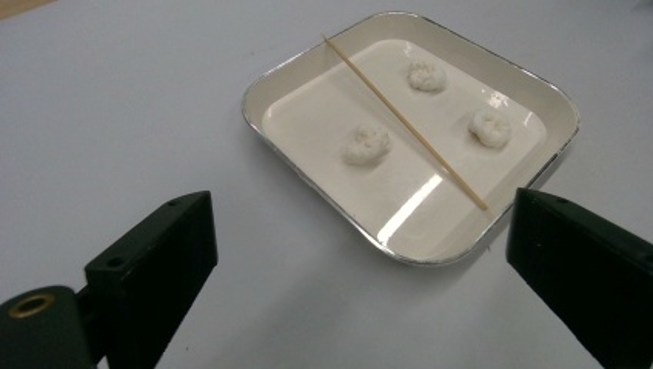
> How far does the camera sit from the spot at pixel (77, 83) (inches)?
9.0 inches from the camera.
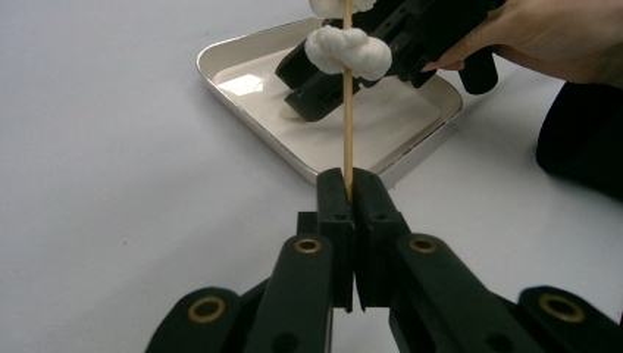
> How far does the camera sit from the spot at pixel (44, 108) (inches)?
7.3 inches from the camera.
